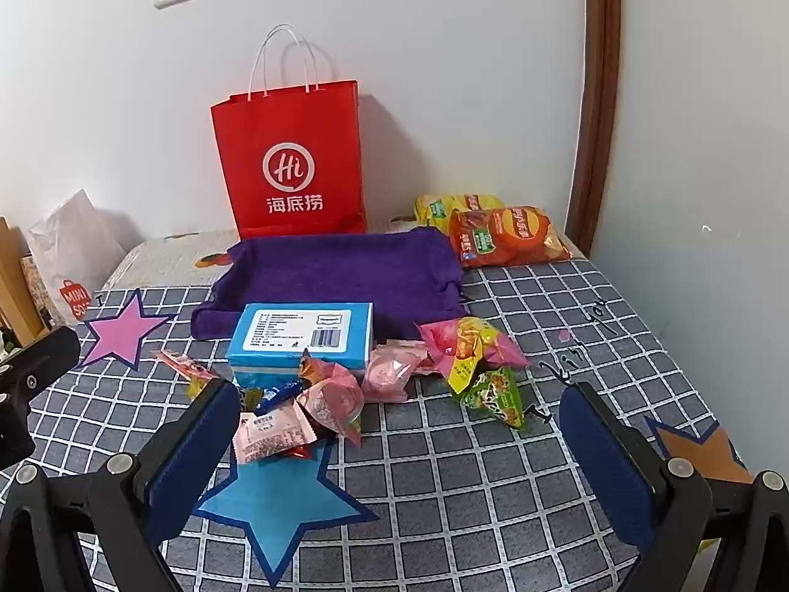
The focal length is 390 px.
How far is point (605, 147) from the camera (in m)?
0.678
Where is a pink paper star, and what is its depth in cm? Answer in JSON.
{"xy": [120, 335], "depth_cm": 46.9}
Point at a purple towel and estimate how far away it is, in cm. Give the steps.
Pixel: (408, 275)
Opposite edges: (212, 295), (460, 281)
Size in the image = √((460 - 212)² + (295 - 281)²) = 248 px
Actual size ≈ 33.9 cm
Distance from the camera = focal length · actual size / size in the image = 390 · 33.9 / 248 = 53.3 cm
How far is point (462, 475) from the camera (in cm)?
31.3
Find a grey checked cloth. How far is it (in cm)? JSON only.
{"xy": [491, 532], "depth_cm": 26.7}
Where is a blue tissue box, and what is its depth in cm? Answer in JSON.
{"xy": [273, 335], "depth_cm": 39.9}
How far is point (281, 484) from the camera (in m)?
0.304
